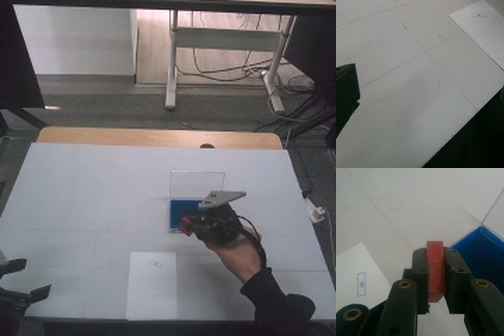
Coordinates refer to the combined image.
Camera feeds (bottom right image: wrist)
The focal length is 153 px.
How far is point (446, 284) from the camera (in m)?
0.086
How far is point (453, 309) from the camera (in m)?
0.076
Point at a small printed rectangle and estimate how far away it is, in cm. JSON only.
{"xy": [361, 284], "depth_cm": 18.7}
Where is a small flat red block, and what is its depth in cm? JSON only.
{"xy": [435, 269], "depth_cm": 9.3}
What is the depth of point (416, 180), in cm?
29.2
